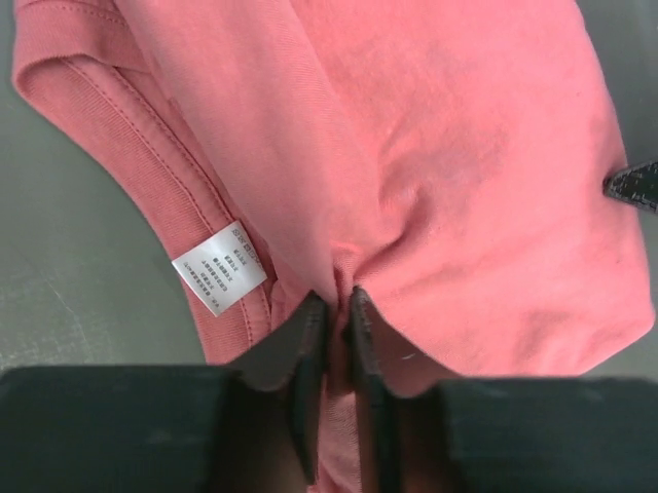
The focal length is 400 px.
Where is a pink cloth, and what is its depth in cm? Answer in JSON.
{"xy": [416, 151], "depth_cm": 15.1}
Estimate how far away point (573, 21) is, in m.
0.168
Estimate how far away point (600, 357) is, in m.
0.194
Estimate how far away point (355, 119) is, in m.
0.144
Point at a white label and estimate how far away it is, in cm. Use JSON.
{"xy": [220, 269], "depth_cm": 15.6}
